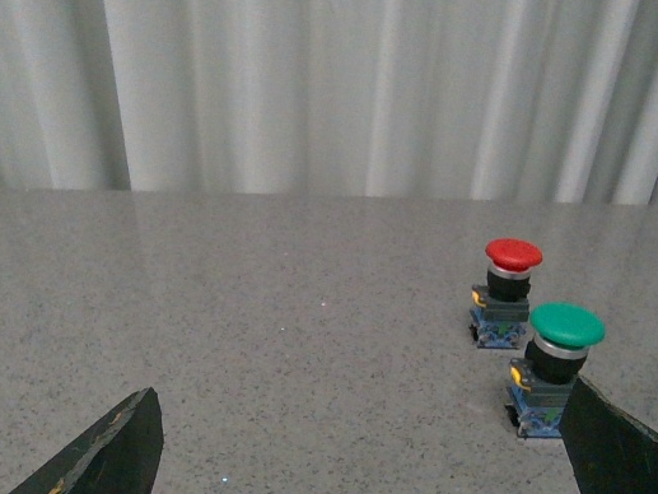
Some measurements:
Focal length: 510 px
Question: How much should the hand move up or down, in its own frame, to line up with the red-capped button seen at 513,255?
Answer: 8.5 cm down

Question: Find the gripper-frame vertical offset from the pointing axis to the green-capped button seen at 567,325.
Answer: 8.3 cm down

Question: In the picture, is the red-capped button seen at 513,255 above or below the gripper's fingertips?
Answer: above

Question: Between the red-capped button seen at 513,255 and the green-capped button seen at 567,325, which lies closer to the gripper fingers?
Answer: green-capped button

